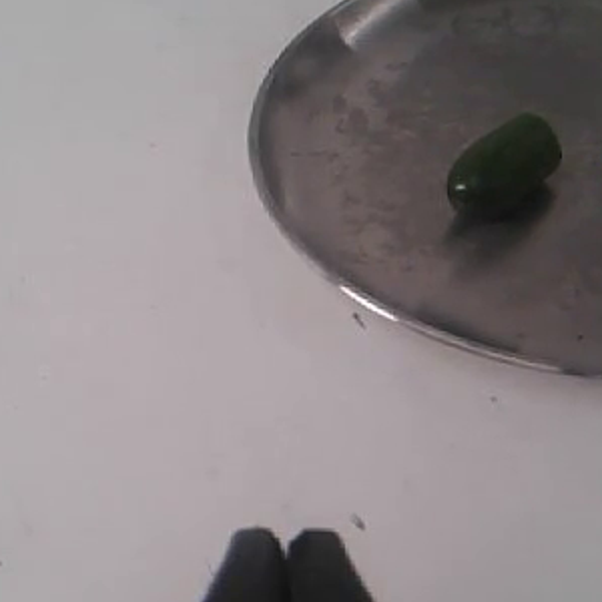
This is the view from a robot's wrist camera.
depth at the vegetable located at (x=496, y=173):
319 mm
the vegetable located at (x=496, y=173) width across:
24 mm
